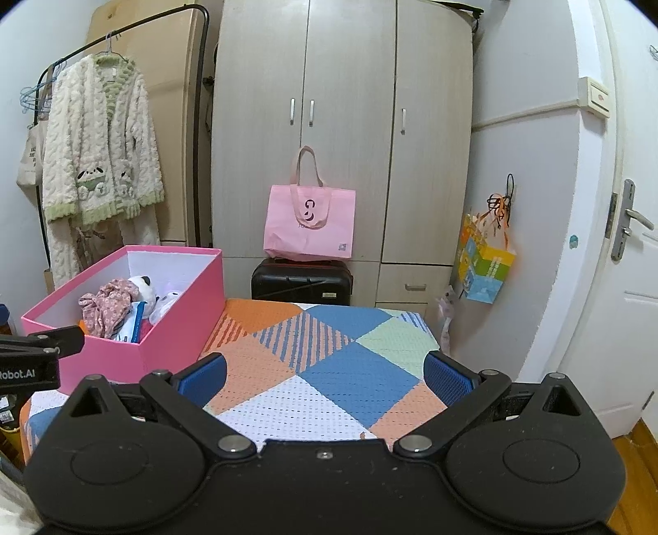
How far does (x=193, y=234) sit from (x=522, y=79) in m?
1.503

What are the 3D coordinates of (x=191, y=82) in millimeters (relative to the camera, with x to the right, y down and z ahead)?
(-589, -900, 1045)

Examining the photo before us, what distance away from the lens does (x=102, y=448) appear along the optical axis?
4.3cm

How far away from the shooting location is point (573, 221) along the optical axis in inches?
21.83

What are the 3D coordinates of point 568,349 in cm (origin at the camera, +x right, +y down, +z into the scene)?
(71.4, 18.5, 67.0)

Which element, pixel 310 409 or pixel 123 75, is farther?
pixel 123 75

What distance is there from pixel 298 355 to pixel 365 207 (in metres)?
0.875

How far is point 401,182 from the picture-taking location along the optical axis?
114.0 cm

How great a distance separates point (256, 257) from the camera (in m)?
1.231

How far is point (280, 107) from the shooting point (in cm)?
100.2

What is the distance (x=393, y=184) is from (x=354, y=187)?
156 millimetres

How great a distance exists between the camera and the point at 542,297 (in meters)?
0.666

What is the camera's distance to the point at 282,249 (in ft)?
3.500

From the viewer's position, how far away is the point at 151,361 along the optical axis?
0.259 meters

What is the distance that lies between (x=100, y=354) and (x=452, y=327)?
1317mm

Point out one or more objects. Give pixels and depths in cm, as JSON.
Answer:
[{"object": "patchwork cloth", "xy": [350, 371], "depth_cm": 40.3}]

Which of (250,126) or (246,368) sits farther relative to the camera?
(250,126)

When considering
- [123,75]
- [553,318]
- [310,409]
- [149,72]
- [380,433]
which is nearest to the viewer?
[380,433]
